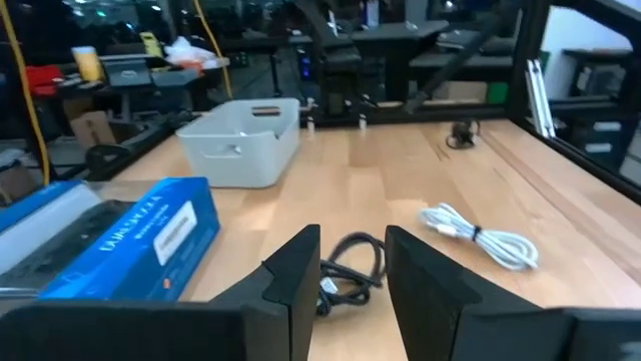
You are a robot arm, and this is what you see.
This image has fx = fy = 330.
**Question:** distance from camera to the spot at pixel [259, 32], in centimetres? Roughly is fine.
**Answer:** 322 centimetres

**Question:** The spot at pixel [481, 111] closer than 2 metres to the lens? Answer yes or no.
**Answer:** Yes

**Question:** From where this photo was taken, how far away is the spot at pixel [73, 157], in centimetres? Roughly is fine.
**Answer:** 289 centimetres

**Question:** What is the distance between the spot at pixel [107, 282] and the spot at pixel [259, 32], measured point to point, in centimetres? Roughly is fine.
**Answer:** 342 centimetres

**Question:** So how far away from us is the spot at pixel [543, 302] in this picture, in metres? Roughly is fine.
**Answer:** 0.27 metres

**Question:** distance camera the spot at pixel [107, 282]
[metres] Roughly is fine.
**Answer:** 0.22 metres

